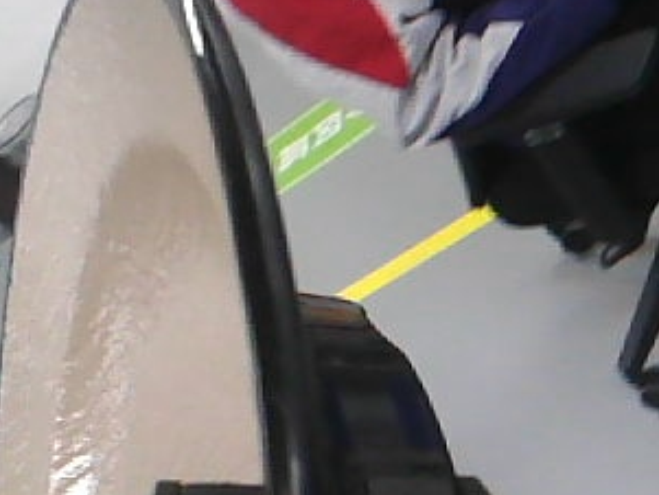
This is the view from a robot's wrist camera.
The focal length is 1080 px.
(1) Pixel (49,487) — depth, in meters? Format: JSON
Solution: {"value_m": 0.263}
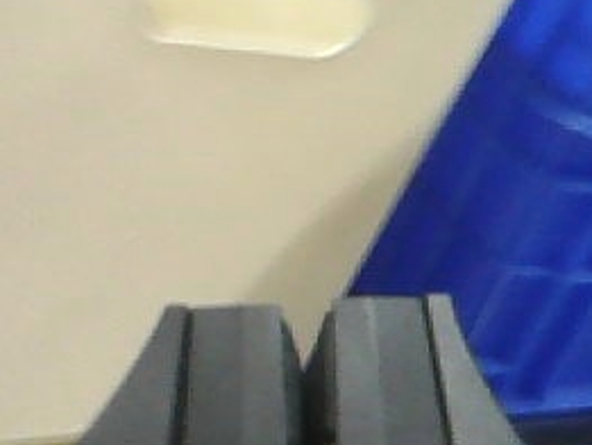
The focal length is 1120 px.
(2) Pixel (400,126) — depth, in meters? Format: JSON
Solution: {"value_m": 0.395}
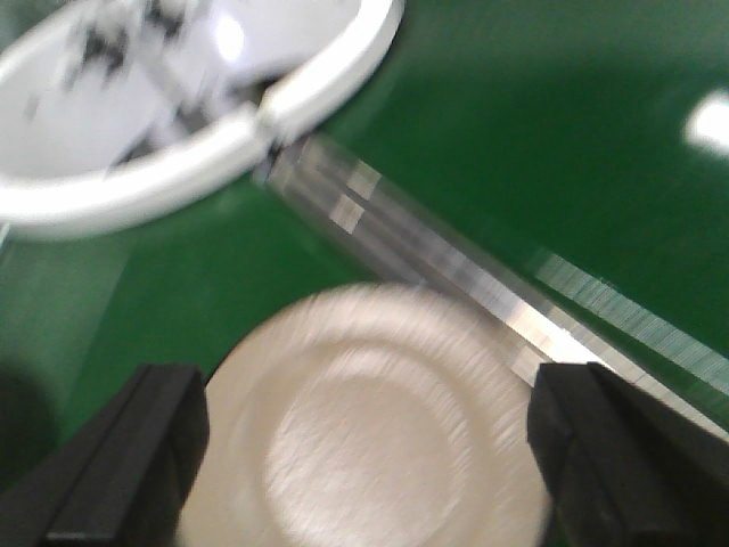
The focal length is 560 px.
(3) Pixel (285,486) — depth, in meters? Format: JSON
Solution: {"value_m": 0.350}
